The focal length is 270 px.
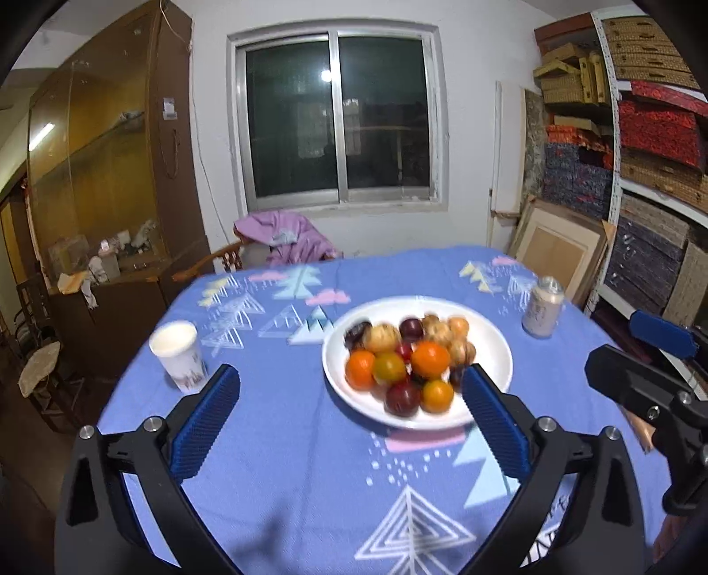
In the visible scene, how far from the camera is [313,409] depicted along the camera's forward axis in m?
0.311

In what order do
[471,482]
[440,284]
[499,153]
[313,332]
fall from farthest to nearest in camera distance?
[499,153]
[440,284]
[313,332]
[471,482]

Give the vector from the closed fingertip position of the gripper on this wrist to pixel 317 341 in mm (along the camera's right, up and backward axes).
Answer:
(-51, -45, -299)

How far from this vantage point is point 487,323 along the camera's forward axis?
38.5cm

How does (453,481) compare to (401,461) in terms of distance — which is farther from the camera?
(401,461)

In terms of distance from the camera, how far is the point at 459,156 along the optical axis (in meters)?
1.307

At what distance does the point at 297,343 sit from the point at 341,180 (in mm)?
1246

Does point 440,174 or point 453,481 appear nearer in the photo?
point 453,481

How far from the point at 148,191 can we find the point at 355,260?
962mm

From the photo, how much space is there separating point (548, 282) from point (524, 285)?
0.168 m

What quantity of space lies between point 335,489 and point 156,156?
1274 mm

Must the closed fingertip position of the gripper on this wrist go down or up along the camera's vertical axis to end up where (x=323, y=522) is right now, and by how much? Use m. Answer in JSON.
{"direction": "down", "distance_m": 0.180}

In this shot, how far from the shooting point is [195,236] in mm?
1275

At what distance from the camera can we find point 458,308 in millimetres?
428

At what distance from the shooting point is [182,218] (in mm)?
1128

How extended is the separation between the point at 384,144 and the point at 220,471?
1.597 m

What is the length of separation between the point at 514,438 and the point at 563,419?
0.310 meters

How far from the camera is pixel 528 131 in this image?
116.2 cm

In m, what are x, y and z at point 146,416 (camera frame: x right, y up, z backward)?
(-0.284, -0.175, -0.271)

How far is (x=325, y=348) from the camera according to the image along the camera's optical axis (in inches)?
14.05

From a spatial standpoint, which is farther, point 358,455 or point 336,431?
point 336,431

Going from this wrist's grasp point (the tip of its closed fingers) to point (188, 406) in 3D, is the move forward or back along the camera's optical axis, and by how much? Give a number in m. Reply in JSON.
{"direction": "back", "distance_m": 0.057}

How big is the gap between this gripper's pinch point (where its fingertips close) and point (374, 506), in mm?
184

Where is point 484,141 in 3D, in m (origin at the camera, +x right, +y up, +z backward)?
(0.771, 0.863, -1.252)

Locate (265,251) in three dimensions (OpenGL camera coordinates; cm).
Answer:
(-45.2, 21.2, -139.7)

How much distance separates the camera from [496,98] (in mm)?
1109

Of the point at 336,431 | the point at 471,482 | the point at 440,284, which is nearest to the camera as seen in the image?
the point at 471,482
